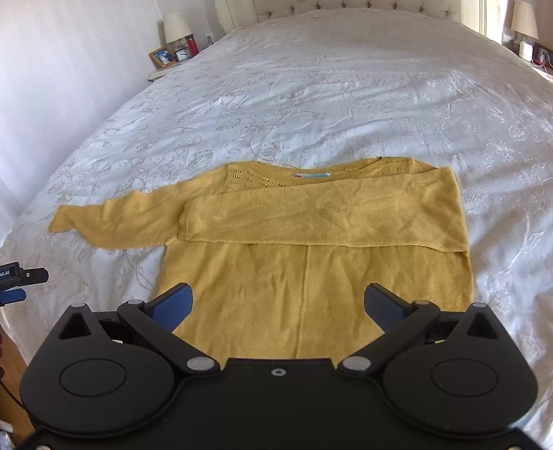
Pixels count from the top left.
> Check whether the distance from the camera to the white embroidered bedspread at x=348, y=99 is below 100 centimeters. Answer in JSON.
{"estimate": true}
> Check whether the distance from the camera to the mustard-yellow knit sweater at x=313, y=276 is below 70 centimeters. Answer in JSON.
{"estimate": true}
> Check whether the distance from the camera to the surface at x=126, y=50 is below 70 centimeters. Answer in JSON.
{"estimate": false}
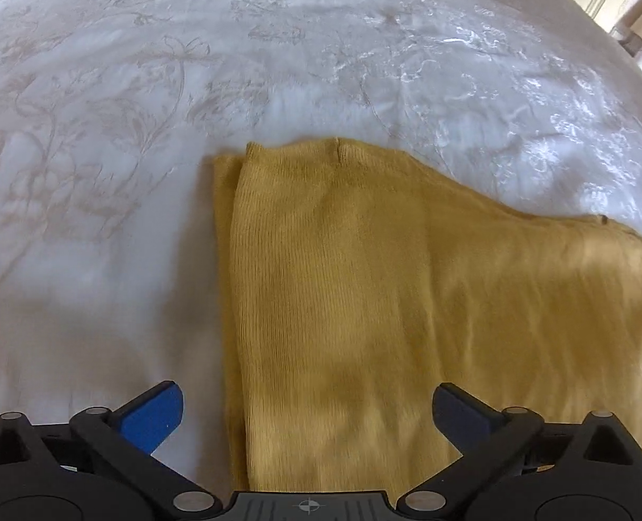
> Check whether the distance from the camera to the surface at x=310, y=124 is below 20 centimeters. Answer in JSON.
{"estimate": false}
> Check whether the distance from the camera to the yellow garment at x=418, y=313 is below 10 centimeters. Answer in JSON.
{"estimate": false}
> Check whether the distance from the camera to the surface at x=165, y=351 is below 11 centimeters. Answer in JSON.
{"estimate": false}
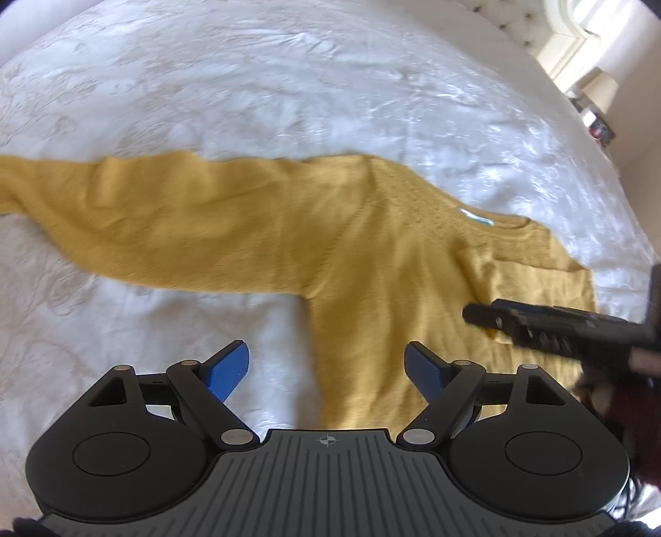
> Check whether the distance from the camera to the mustard-yellow knitted sweater at x=372, y=264 is below 12 centimeters. Answer in JSON.
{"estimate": false}
> Check whether the distance from the camera to the white embroidered bedspread at x=289, y=83 is below 24 centimeters. Answer in JSON.
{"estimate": false}
> Check whether the distance from the camera to the surface at x=370, y=143 is below 20 centimeters. Answer in JSON.
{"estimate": false}
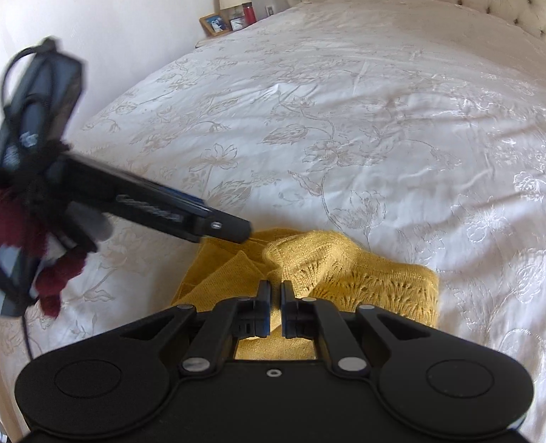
> Check whether the distance from the camera to the yellow knitted garment at x=347, y=274 is below 30 centimeters. Answer in JSON.
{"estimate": true}
> Check whether the distance from the camera to the surface at x=84, y=336 is below 40 centimeters. Answer in JSON.
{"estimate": true}
> Check whether the distance from the camera to the surface at x=305, y=40 is below 100 centimeters. Answer in JSON.
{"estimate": true}
